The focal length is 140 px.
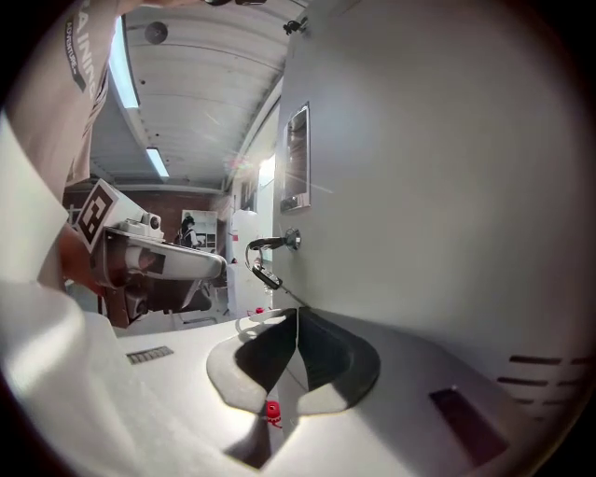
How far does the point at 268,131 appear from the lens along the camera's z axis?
1.713 m

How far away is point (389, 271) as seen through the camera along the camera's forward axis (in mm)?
64

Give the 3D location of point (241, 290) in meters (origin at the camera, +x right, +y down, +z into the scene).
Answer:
(-0.485, 0.445, 1.118)

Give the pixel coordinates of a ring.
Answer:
(248,254)

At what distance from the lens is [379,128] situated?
6.4 cm

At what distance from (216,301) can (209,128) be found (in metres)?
2.811

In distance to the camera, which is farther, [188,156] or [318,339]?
[188,156]

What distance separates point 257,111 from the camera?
4.954 feet

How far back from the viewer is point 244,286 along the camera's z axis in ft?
3.747

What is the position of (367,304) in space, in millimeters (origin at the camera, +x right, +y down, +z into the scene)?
(41, 39, 73)

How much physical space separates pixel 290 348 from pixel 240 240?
1.168m

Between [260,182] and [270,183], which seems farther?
[260,182]

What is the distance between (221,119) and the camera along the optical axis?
1.624 m

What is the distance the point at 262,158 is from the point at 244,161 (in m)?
0.404

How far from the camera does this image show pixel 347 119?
8.2 cm

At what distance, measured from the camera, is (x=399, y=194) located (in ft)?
0.196

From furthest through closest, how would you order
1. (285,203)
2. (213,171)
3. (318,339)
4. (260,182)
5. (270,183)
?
(213,171)
(260,182)
(270,183)
(285,203)
(318,339)

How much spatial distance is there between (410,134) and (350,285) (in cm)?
9.2
